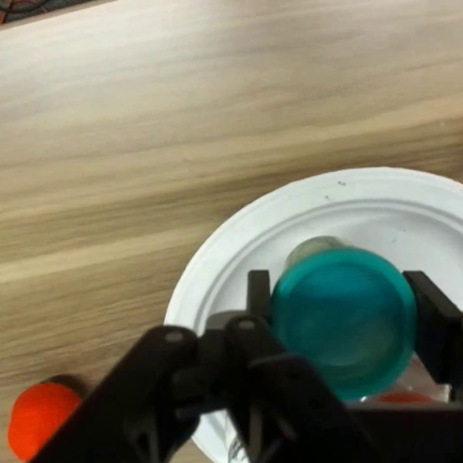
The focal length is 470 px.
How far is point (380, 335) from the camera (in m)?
0.160
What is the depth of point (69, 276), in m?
0.273
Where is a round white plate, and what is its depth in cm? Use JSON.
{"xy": [402, 213], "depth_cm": 24.6}
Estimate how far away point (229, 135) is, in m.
0.247
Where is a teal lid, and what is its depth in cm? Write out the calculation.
Location: (342, 310)
Edges: (294, 265), (405, 367)
Size in the image = sqrt((405 - 294)^2 + (367 - 265)^2) = 151 px
Actual size: about 5.0 cm
Distance from the camera = focal length * actual size / size in the image = 470 * 5.0 / 151 = 15.6 cm
